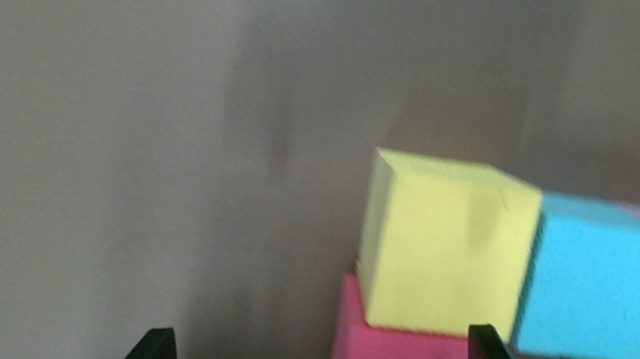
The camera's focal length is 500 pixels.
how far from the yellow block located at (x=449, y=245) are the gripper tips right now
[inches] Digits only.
2.3
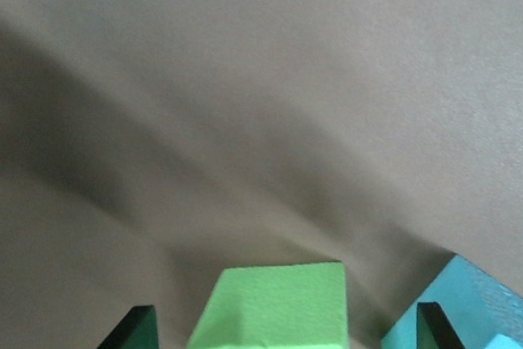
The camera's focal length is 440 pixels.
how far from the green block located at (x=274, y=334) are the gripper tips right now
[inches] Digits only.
0.5
